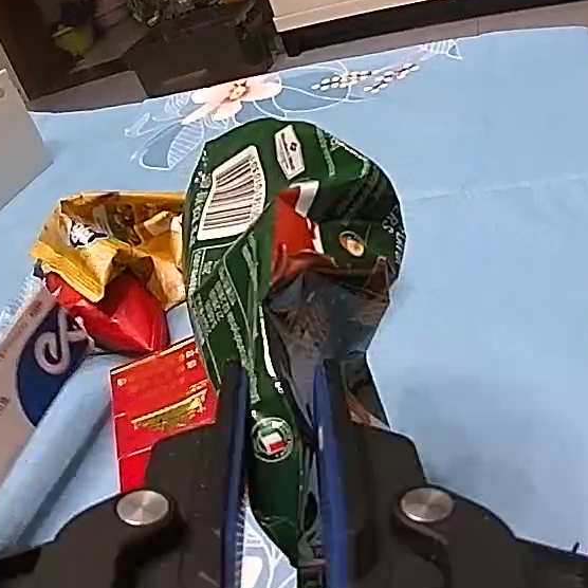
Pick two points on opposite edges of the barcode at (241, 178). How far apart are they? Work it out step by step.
Actual size ≈ 2.2 cm
Opposite edges: (222, 238), (252, 145)
Size in pixels = sqrt((252 - 222)^2 + (238 - 145)^2) = 98 px
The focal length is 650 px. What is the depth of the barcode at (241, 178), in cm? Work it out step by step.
Depth = focal length * actual size / size in pixels = 650 * 2.2 / 98 = 14.6 cm
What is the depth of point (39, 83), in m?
3.004
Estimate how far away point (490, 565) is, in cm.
6.4
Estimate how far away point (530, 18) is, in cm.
173.2
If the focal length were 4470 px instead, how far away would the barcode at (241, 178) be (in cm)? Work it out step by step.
Depth = focal length * actual size / size in pixels = 4470 * 2.2 / 98 = 100.3 cm
